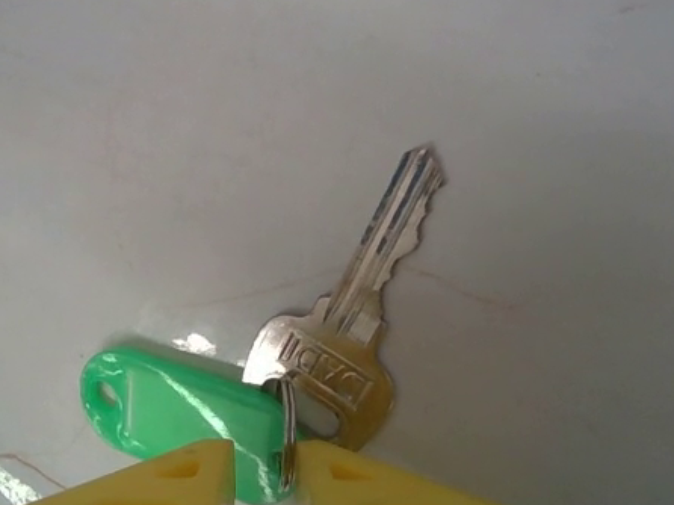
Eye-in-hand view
> How much reach is still needed along the approach axis to get level with the silver key at (374, 303)? Use centimeters. Number only.
1.2
> My fingers vs the silver key at (374, 303): how far apart, left to right? Use centimeters. Number only. Use signs: + is right.
1.7
> Identify whether the end effector should move up or down in the wrist image to point at the silver key at (374, 303).
up
